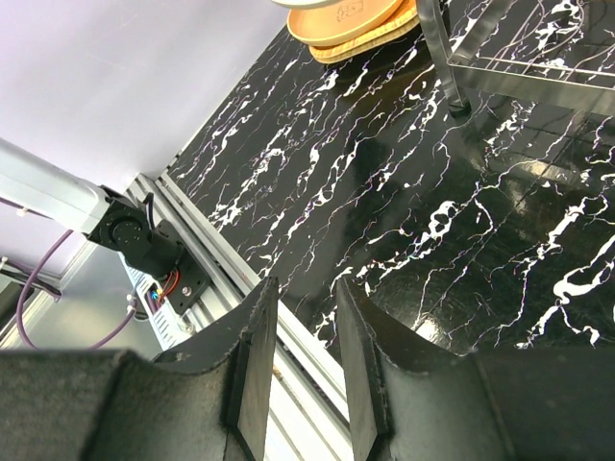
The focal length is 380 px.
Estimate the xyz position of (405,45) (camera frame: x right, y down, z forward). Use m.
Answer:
(0.134, -0.268, 0.529)

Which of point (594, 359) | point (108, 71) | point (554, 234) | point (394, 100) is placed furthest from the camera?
point (108, 71)

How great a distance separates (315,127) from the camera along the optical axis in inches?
21.97

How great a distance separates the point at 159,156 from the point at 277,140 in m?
0.35

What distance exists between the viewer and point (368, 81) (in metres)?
0.54

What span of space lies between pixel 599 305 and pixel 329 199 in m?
0.30

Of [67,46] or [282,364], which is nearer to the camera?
[282,364]

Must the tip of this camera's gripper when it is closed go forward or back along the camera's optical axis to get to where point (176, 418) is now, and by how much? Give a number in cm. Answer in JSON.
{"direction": "back", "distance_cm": 10.5}

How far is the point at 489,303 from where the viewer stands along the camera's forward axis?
327 mm

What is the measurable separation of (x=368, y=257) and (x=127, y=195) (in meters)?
0.60

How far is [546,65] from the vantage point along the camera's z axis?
0.40 meters

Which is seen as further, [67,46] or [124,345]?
[67,46]

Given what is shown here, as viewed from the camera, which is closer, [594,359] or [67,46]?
[594,359]

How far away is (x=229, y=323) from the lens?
0.10 metres

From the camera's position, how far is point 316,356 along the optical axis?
39.6 centimetres

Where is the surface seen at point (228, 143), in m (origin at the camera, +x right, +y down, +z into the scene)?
(-0.148, -0.162, 0.670)

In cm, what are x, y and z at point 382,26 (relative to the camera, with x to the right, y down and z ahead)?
(9.6, -28.0, 50.3)

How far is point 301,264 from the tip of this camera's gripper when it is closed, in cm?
31.1

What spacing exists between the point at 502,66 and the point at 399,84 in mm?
126

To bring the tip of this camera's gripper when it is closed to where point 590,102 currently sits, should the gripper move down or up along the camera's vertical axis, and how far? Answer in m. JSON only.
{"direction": "up", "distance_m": 0.125}

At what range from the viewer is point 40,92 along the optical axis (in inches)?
25.35

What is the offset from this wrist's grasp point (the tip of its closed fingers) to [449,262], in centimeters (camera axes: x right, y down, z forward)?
(13.5, 0.8, 21.4)

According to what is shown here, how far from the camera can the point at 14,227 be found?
0.71 meters

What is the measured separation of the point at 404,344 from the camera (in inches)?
3.18

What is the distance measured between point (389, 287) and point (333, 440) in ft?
0.51

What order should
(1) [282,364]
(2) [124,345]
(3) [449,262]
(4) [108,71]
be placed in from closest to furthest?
(3) [449,262] < (1) [282,364] < (2) [124,345] < (4) [108,71]

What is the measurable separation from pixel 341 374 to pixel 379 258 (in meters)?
0.12
